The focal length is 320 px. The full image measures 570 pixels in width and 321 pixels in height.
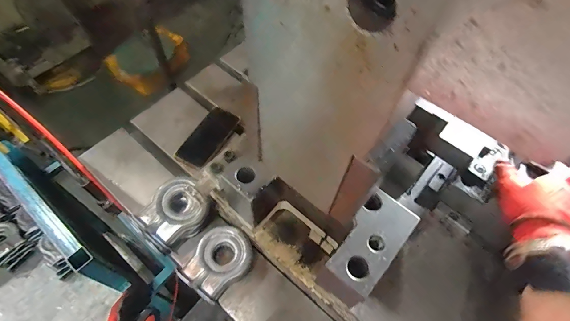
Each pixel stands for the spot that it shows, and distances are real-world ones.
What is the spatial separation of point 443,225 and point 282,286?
291 mm

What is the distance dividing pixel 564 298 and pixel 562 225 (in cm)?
7.2

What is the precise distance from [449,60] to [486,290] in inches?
18.54

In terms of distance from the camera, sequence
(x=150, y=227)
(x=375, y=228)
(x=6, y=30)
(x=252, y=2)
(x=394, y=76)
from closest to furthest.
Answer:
(x=394, y=76)
(x=252, y=2)
(x=375, y=228)
(x=150, y=227)
(x=6, y=30)

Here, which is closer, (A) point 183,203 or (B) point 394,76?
(B) point 394,76

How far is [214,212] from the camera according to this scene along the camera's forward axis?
62.7 cm

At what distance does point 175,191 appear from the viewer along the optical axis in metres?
0.584

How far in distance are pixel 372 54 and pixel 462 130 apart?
1.315ft

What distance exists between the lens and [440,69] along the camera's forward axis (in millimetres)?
120

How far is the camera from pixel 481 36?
103mm

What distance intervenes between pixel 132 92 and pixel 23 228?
1560 millimetres

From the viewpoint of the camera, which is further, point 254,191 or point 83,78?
point 83,78

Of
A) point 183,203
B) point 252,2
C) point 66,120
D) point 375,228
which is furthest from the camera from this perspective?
point 66,120

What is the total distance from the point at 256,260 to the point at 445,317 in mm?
315

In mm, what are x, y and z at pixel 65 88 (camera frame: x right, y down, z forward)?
(-1391, -453, 2034)

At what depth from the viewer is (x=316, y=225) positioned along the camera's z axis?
0.537m

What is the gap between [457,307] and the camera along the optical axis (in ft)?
1.485

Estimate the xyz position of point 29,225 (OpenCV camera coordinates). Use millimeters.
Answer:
(-758, 192, 950)

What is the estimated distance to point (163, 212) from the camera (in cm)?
56.3

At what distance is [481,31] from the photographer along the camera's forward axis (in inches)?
4.01

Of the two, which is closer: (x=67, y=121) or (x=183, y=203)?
(x=183, y=203)

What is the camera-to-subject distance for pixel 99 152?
681 millimetres

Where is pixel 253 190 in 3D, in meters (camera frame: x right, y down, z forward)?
(-0.042, 0.039, 0.424)
